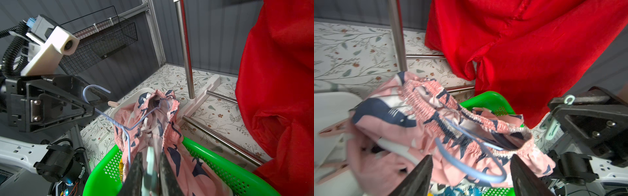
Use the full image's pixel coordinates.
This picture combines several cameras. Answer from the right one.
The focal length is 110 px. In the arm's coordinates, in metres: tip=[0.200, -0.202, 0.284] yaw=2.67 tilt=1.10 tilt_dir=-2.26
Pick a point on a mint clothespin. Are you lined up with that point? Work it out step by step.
Mint clothespin: at (552, 127)
Where the gripper would land if it went straight down: (446, 167)
Offset right in the image: about 0.144 m
Offset up in the image: about 0.049 m
Image right, in the arm's axes = (cos(yaw), sin(yaw)) = (cos(2.67), sin(2.67)) = (-0.891, 0.454)
Image up, in the arm's axes = (-sin(yaw), cos(yaw)) = (-0.454, -0.891)
Move = offset right * image right + offset up * image up = 0.144 * (-0.891, 0.454) + 0.049 * (-0.454, -0.891) = (-0.151, 0.022) m
New position = tip + move = (0.200, -0.202) + (-0.151, 0.022) = (0.049, -0.180) m
Length of the move = sqrt((-0.151)^2 + 0.022^2) = 0.153 m
Lined up (within 0.02 m)? 0.153 >= 0.02, so no
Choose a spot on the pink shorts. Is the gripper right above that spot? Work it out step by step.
Pink shorts: at (395, 118)
Where the gripper would land if it went straight down: (446, 167)
Offset right in the image: about -0.085 m
Offset up in the image: about 0.057 m
Image right, in the arm's axes = (cos(yaw), sin(yaw)) = (cos(2.67), sin(2.67)) = (-0.891, 0.454)
Image up, in the arm's axes = (-sin(yaw), cos(yaw)) = (-0.454, -0.891)
Move = offset right * image right + offset up * image up = -0.085 * (-0.891, 0.454) + 0.057 * (-0.454, -0.891) = (0.050, -0.089) m
New position = tip + move = (0.200, -0.202) + (0.050, -0.089) = (0.250, -0.291) m
Length of the move = sqrt(0.050^2 + (-0.089)^2) = 0.102 m
Lined up (within 0.02 m)? 0.102 >= 0.02, so no
